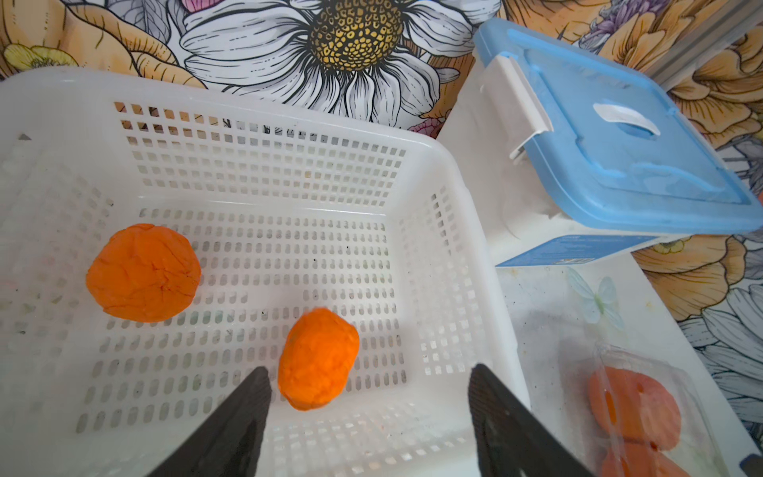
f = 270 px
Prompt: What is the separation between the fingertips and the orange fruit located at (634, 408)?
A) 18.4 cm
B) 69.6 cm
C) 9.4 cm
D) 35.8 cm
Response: D

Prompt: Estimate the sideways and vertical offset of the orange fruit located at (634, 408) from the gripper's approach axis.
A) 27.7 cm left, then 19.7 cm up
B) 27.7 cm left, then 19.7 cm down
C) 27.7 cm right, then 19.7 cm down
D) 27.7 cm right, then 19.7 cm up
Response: C

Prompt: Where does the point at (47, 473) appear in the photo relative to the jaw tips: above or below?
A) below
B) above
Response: A

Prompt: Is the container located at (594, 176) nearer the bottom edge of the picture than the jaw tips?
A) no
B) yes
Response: A

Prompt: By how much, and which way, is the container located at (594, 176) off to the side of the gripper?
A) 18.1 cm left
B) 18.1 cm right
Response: B

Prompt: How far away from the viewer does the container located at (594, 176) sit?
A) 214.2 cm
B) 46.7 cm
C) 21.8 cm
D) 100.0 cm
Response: C

